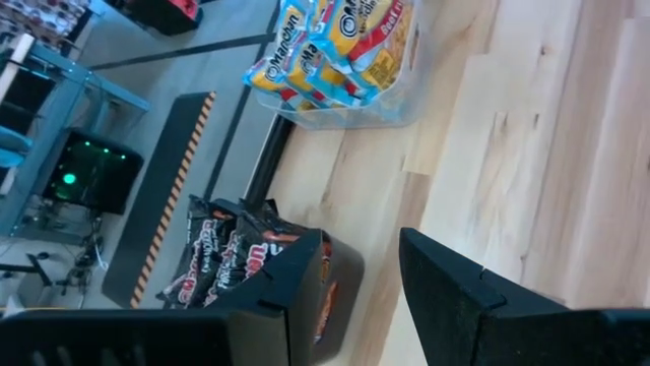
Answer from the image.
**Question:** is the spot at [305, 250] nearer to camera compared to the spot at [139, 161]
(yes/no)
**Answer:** Yes.

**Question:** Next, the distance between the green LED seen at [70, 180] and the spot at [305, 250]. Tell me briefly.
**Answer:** It comes to 2.55 m.

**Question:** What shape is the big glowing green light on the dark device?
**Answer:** Round

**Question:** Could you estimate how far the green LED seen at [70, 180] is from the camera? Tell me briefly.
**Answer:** Roughly 2.06 m from the viewpoint.

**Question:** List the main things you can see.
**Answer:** Snack packets, two containers, gripper fingers, wooden surface, striped strip, equipment with green lights

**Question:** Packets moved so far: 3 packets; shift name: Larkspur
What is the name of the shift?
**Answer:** Larkspur

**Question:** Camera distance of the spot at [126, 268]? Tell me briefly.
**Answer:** Somewhere near 2.06 m.

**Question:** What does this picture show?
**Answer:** A robot's gripper is above a wooden surface with two containers of packaged snacks, and there is some equipment in the background.

